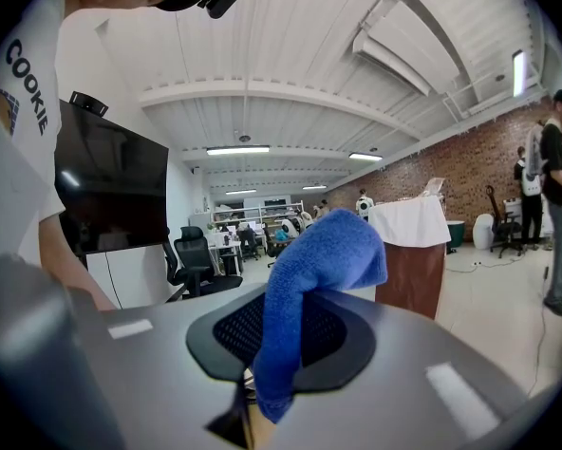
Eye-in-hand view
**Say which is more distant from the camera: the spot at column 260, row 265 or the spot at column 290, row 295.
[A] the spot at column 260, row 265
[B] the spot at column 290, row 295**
A

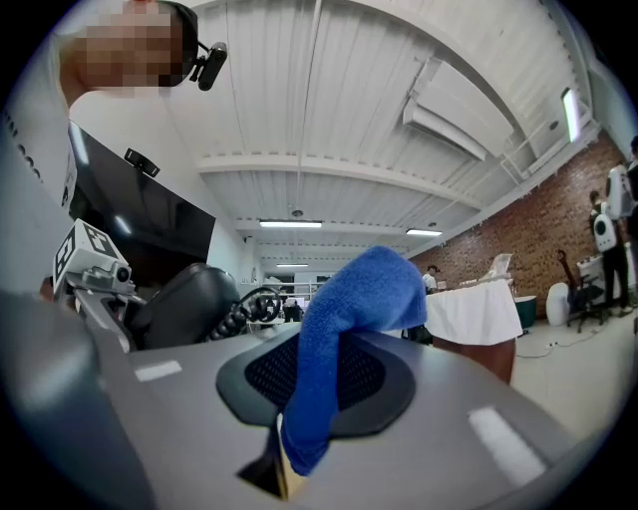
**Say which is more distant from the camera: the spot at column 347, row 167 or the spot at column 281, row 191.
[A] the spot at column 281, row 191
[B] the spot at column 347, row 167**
A

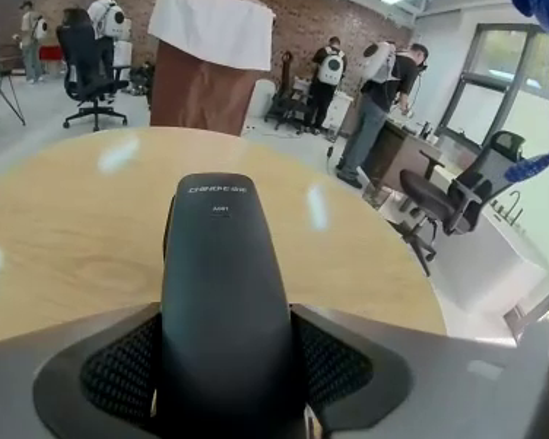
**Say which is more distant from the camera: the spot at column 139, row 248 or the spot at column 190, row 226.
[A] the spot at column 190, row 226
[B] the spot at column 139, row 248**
B

